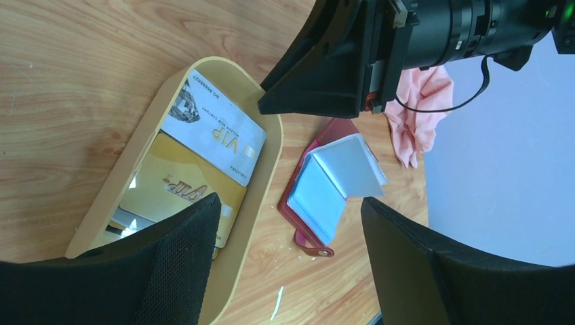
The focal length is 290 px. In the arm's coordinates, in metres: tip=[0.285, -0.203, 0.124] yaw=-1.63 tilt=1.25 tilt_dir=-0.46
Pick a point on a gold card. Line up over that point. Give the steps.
Gold card: pixel (176, 177)
Spot straight below the gripper: (175, 205)
Error right in the image ~ -0.015 m
Error up in the image ~ 0.018 m
Image right, in the arm's axes = (cos(yaw), sin(yaw)) = (cos(-1.63), sin(-1.63)) = (-0.059, -0.998)
Image up, in the arm's axes = (-sin(yaw), cos(yaw)) = (0.998, -0.059)
Move = error right * image right + error up * image up = -0.015 * (-0.059, -0.998) + 0.018 * (0.998, -0.059) = (0.019, 0.014) m
New position = tip + move = (0.285, -0.203) + (0.019, 0.014) = (0.304, -0.189) m
Length of the move = sqrt(0.019**2 + 0.014**2) = 0.024 m
Lined up before moving (within 0.02 m)? 0.024 >= 0.02, so no
